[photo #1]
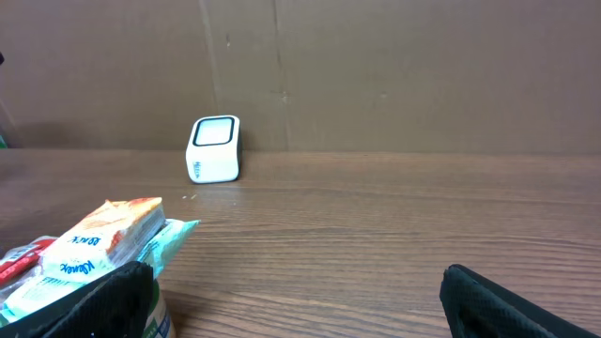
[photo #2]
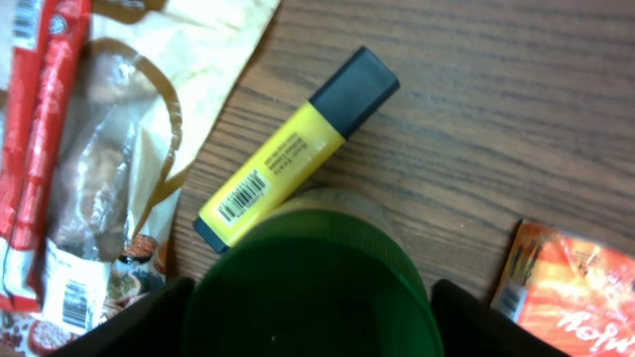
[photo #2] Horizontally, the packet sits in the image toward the right.
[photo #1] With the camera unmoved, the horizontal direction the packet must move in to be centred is right.
